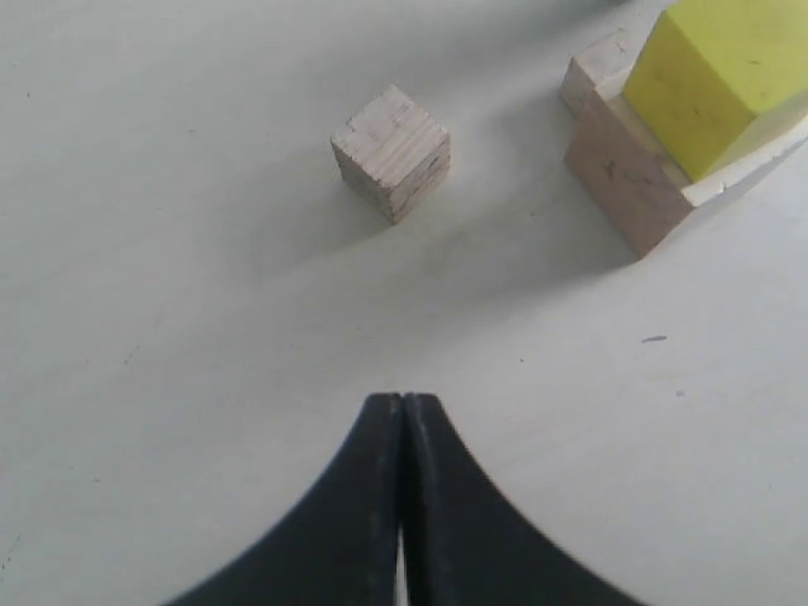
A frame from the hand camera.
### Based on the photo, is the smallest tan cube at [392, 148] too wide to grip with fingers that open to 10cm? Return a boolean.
false

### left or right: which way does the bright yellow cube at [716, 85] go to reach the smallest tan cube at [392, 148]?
left

